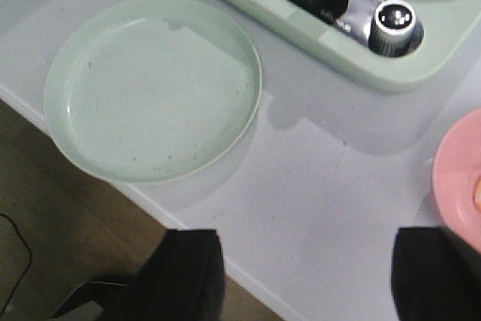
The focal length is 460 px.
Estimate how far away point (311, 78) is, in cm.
42.6
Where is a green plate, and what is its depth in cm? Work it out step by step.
Position in the image: (153, 92)
Edge pixels: (45, 89), (260, 89)
Span in the image = 260 - 45 = 215 px
True span ~ 18.4 cm
Depth = focal length * true span / span in the image = 460 * 18.4 / 215 = 39.4 cm
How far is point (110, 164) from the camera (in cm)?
38.8
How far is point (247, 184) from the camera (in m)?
0.389
